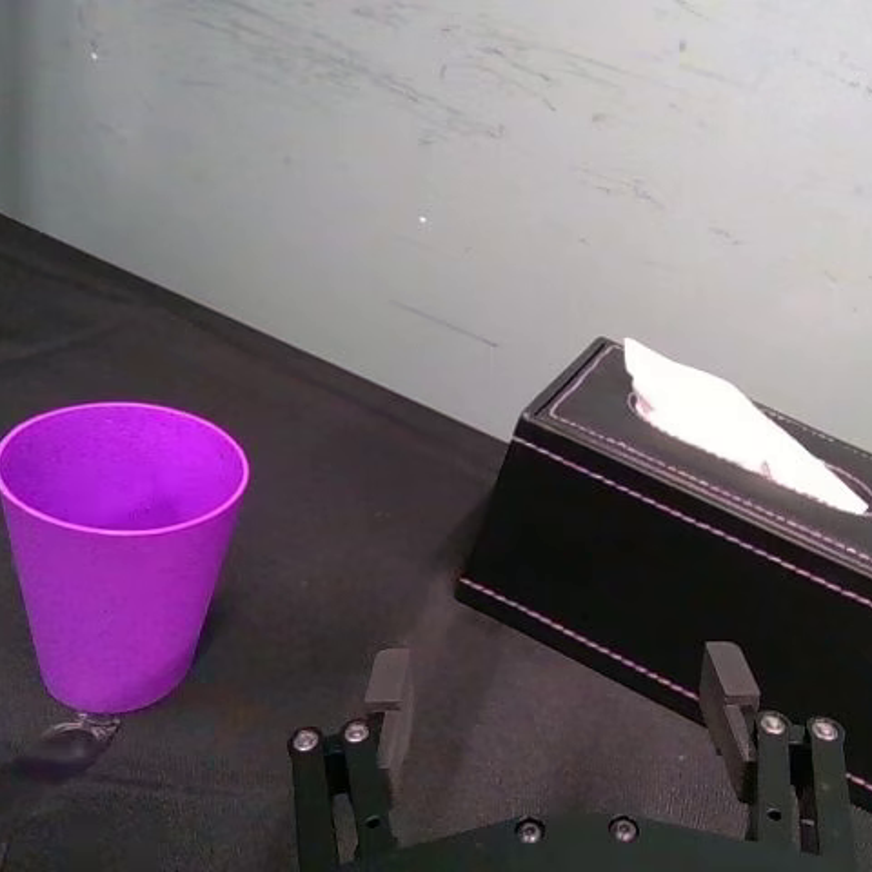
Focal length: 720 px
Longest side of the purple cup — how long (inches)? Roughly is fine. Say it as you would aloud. Four inches.
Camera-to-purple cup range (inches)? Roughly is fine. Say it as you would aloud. Seven inches.
